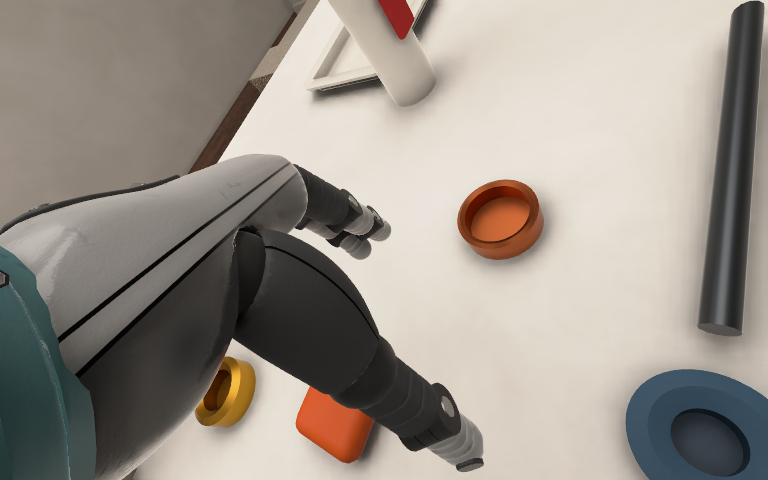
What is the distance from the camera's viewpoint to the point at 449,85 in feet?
1.31

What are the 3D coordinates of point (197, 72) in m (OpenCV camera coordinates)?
(-1.555, -1.397, 3.024)

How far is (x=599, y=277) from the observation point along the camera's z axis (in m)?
0.23

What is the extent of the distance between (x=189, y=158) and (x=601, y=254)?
339.9 cm

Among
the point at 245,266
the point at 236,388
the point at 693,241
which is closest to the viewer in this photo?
the point at 245,266

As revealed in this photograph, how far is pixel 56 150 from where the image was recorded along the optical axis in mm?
2401

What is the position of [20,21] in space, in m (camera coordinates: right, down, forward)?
(-2.217, -1.332, 2.212)

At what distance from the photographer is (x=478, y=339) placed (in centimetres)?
24.9

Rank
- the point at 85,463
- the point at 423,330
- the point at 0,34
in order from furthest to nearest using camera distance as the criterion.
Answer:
1. the point at 0,34
2. the point at 423,330
3. the point at 85,463

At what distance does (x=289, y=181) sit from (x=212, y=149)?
10.826 ft

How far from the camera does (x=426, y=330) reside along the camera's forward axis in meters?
0.27

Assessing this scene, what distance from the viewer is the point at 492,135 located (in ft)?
1.09

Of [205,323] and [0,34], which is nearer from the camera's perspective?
[205,323]

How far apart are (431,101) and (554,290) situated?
0.26m

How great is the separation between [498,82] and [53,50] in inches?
125.00

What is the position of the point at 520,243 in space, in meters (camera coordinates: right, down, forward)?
(0.095, 0.002, 0.253)

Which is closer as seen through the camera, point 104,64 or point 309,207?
point 309,207

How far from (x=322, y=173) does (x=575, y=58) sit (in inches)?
11.32

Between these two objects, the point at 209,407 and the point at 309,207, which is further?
the point at 209,407

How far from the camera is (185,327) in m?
0.06

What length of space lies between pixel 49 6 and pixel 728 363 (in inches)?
137.22

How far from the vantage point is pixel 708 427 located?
0.557 feet

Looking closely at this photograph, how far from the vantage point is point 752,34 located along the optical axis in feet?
0.73
